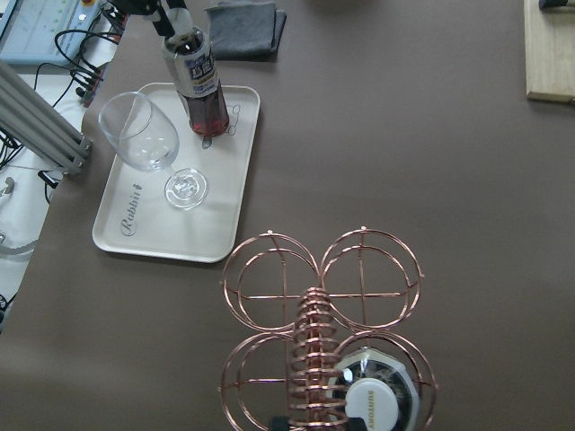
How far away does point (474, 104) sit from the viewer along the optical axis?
639mm

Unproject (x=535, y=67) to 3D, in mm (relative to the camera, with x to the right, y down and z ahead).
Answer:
(375, -228, 632)

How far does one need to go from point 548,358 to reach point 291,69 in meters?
0.559

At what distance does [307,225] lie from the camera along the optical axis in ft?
1.971

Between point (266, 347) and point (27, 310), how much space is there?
1.169 ft

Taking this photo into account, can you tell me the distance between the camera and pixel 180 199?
0.638 m

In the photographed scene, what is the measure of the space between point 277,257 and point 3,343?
1.340 feet

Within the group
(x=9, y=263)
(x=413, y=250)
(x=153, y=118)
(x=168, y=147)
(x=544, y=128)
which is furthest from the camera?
(x=9, y=263)

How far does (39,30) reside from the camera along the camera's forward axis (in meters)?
0.988

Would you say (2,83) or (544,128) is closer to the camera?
(2,83)

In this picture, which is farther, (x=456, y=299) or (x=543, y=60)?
(x=543, y=60)

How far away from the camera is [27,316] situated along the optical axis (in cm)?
60.1

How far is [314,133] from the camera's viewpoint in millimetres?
655

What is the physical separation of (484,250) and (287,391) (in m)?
0.318

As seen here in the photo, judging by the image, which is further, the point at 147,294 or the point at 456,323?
the point at 147,294

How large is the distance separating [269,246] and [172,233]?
149mm

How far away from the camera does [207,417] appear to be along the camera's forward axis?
52.4 cm

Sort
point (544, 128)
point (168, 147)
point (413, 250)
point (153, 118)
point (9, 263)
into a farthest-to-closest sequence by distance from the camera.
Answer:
1. point (9, 263)
2. point (544, 128)
3. point (413, 250)
4. point (168, 147)
5. point (153, 118)

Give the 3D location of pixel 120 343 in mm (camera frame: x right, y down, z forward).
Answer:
(-229, 172, 571)

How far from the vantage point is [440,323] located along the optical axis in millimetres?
532

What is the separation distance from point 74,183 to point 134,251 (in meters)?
0.171

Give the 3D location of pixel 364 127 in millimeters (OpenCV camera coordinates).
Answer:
(118, -141, 648)

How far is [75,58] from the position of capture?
91.5 centimetres
